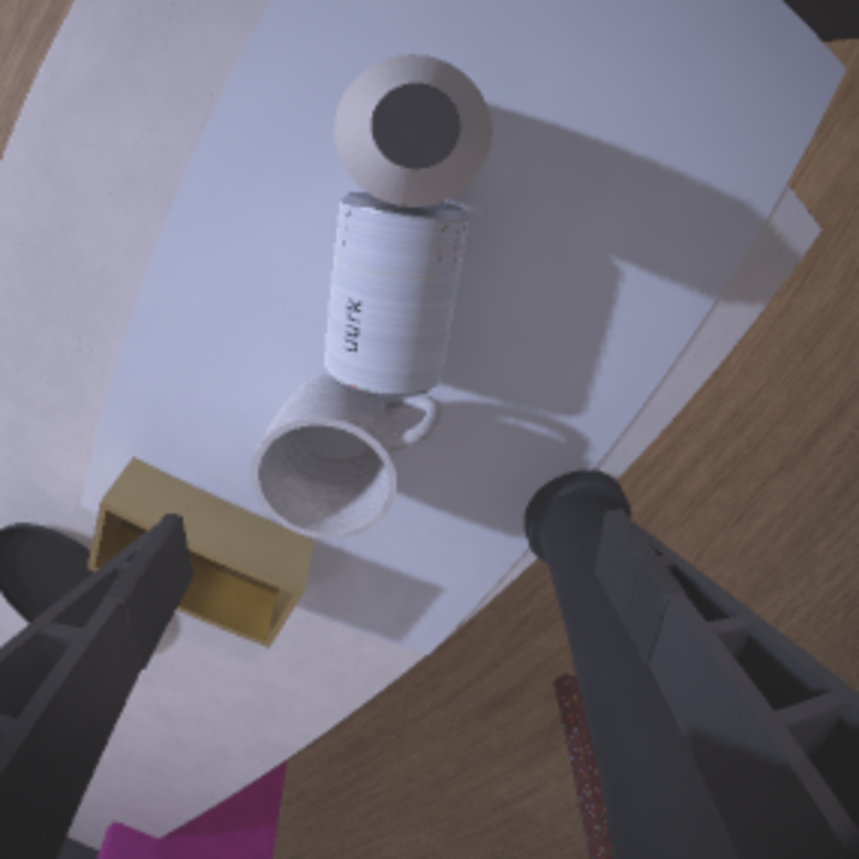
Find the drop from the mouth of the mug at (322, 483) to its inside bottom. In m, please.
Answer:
0.079 m
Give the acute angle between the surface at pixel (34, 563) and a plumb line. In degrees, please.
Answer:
90°
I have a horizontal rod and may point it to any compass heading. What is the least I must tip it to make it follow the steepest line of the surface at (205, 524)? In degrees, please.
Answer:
90°
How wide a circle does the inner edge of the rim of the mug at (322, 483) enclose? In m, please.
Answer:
0.080 m
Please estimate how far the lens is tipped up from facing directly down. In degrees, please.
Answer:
29°
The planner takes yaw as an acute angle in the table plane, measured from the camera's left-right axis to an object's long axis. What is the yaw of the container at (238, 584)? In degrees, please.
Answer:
29°
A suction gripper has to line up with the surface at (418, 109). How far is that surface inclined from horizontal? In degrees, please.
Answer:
0°
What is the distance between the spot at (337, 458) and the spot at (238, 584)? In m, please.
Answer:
0.165 m
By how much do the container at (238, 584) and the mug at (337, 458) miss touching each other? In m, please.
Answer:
0.070 m
